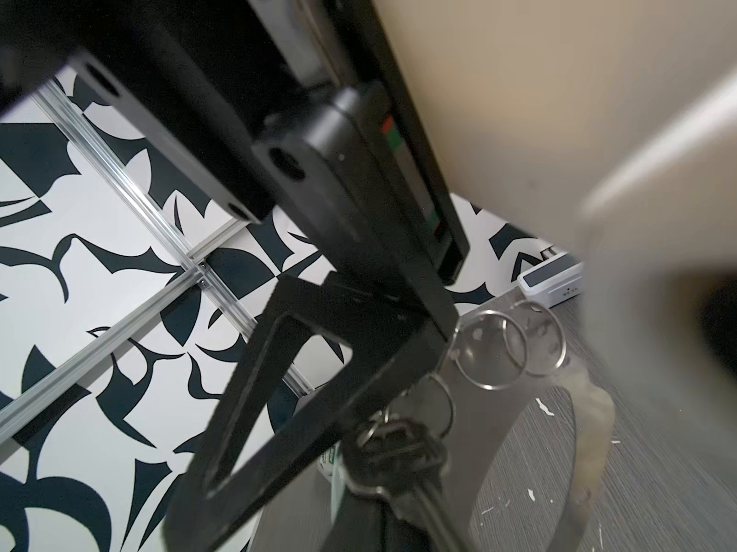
1. Can you tell me the distance from the gripper's fingers to the key @ column 399, row 459 in mm? Digits only.
20
